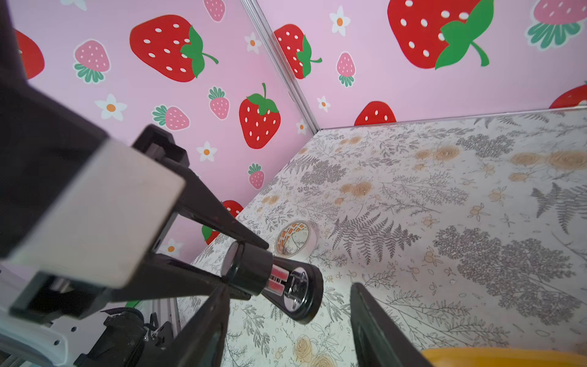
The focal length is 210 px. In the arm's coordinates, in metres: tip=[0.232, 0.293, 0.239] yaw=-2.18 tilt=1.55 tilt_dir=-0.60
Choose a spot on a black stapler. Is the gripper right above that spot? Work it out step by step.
Black stapler: at (286, 286)
Where the gripper would land: below the image
Offset right in the image ≈ -0.021 m
Offset up in the image ≈ 0.033 m
Image right, in the arm's axes = (cos(yaw), sin(yaw)) = (cos(-2.18), sin(-2.18)) = (-0.572, -0.820)
Image up, in the arm's axes = (-sin(yaw), cos(yaw)) = (0.820, -0.572)
Move = offset right · image right + offset up · image up = -0.021 · (-0.572, -0.820) + 0.033 · (0.820, -0.572) = (0.039, -0.002) m
New position = tip + move = (0.232, 0.293) + (0.039, -0.002) = (0.271, 0.291) m
Distance to move = √(0.039² + (-0.002)²) = 0.039 m
Lined up (within 0.02 m)? 0.039 ≥ 0.02, so no
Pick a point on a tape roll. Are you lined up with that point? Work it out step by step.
Tape roll: at (295, 238)
Where the gripper would land: below the image
Offset right in the image ≈ -0.107 m
Offset up in the image ≈ 0.293 m
Image right, in the arm's axes = (cos(yaw), sin(yaw)) = (cos(-2.18), sin(-2.18)) = (-0.572, -0.820)
Image up, in the arm's axes = (-sin(yaw), cos(yaw)) = (0.820, -0.572)
Move = offset right · image right + offset up · image up = -0.107 · (-0.572, -0.820) + 0.293 · (0.820, -0.572) = (0.301, -0.080) m
New position = tip + move = (0.232, 0.293) + (0.301, -0.080) = (0.533, 0.213) m
Distance to move = √(0.301² + (-0.080)²) = 0.311 m
Lined up (within 0.02 m)? 0.311 ≥ 0.02, so no
